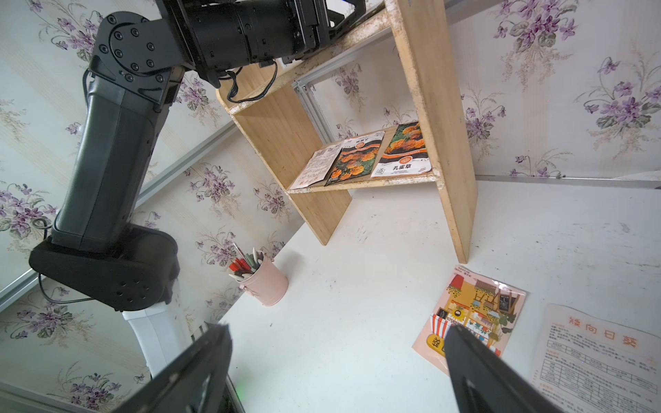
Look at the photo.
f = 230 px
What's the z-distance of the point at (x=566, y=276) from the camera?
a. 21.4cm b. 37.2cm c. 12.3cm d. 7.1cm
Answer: b.
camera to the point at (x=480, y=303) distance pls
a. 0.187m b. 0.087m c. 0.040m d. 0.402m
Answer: d.
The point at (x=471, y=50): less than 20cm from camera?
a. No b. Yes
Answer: a.
